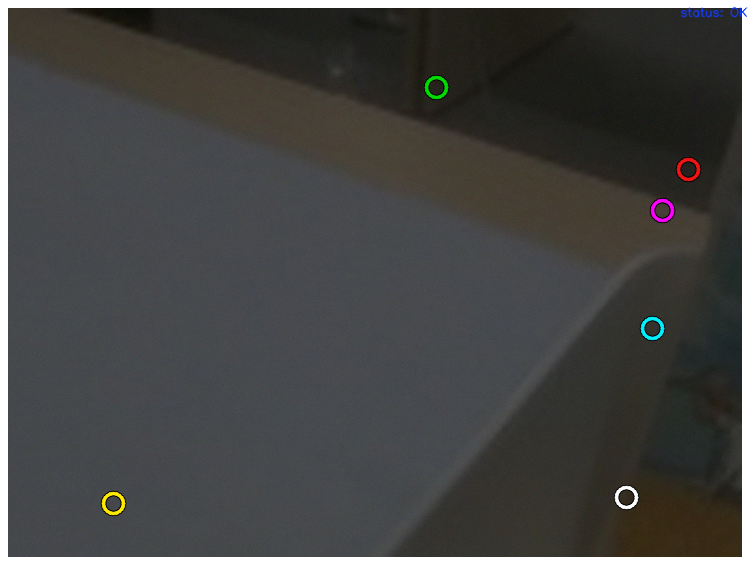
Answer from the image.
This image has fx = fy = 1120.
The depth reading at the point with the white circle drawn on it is 269 millimeters.
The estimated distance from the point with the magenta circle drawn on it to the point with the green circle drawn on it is 1500 millimeters.
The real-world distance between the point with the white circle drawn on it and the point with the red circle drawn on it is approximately 1720 millimeters.
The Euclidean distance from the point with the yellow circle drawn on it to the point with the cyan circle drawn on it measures 158 millimeters.
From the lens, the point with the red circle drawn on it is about 1910 millimeters away.
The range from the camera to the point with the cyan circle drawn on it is 260 millimeters.
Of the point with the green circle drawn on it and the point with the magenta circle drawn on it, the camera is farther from the point with the green circle drawn on it.
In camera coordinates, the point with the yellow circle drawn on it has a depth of 315 millimeters.
